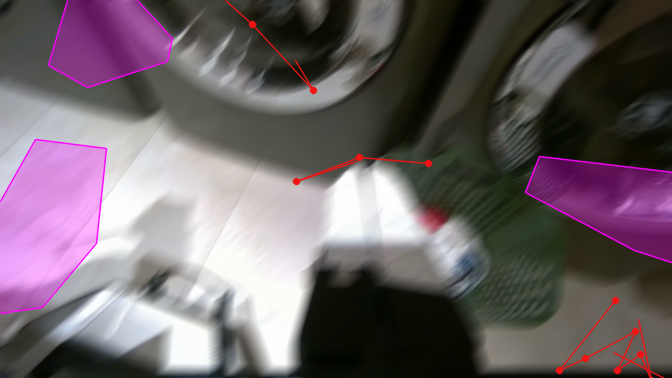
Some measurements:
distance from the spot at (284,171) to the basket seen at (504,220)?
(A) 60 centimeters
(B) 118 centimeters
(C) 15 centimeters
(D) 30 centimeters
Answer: A
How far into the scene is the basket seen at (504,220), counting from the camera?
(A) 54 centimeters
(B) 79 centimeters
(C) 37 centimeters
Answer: B
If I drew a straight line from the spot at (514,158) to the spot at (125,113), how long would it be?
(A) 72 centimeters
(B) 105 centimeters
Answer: B
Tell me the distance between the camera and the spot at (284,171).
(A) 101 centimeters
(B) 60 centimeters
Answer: A
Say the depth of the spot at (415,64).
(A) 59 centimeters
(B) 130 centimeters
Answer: A
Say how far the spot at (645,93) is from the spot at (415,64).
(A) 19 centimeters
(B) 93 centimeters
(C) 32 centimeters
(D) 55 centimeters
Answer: C
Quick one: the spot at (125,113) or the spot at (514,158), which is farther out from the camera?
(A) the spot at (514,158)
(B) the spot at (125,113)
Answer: B
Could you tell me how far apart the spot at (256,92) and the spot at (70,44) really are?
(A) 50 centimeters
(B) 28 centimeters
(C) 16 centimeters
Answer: A
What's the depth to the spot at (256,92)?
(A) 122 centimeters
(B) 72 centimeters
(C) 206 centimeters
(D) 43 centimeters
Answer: B
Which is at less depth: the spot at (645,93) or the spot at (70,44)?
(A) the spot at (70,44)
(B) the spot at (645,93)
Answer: B
